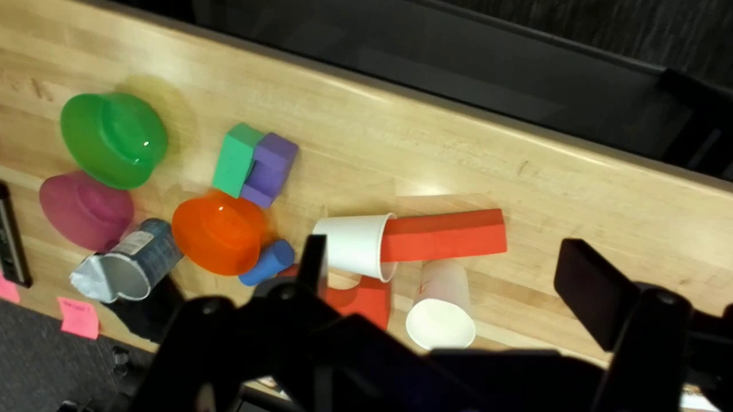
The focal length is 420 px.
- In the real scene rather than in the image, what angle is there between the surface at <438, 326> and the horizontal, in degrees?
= 5
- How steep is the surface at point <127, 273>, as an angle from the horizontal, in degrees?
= 3
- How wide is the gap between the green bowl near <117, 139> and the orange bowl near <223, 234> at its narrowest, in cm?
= 5
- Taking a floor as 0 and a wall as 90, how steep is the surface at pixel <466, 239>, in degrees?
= 6
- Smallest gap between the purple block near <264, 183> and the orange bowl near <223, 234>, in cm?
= 2
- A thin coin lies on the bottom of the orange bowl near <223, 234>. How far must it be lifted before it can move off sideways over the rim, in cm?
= 4
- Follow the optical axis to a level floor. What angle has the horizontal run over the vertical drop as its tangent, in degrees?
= 33
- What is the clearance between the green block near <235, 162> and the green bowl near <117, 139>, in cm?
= 7
